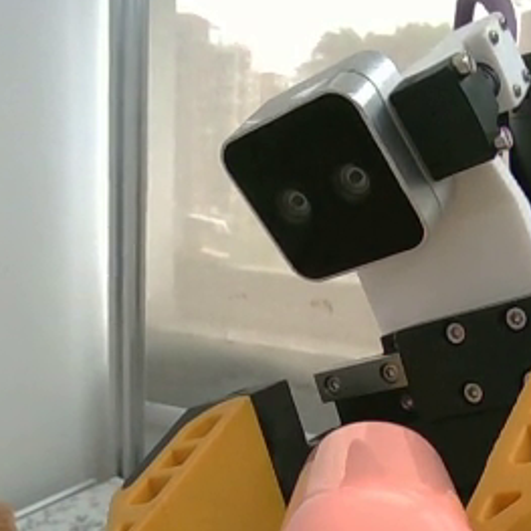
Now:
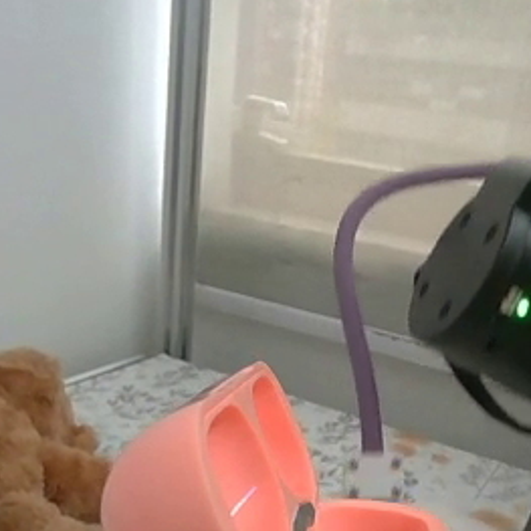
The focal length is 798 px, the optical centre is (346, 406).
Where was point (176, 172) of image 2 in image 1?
[120, 297]
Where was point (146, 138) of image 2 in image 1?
[89, 265]
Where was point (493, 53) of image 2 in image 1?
hidden
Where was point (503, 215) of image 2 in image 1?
moved
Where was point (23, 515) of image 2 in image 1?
out of view
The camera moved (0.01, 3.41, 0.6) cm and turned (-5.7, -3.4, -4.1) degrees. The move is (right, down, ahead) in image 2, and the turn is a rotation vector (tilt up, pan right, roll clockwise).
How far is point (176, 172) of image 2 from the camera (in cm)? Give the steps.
Same point in image 1: (120, 297)
Lens distortion: small
With the camera's turn undone = (120, 297) rotated by (5.7, 3.4, 4.1) degrees = (178, 203)
Shift in y = 203 - 172 = 31 px
Pixels from centre = 203 - 406 = -203 px
Depth = (focal length × move down - pixels from centre × move ahead) / shift = (798 × 3.41 - (-203) × 0.6) / 31 = (2721.18 - (-121.8)) / 31 = 2842.98 / 31 = 91.7 cm
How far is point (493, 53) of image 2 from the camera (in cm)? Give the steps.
Same point in image 1: hidden, so can't triangulate
Depth ≈ 77.2 cm
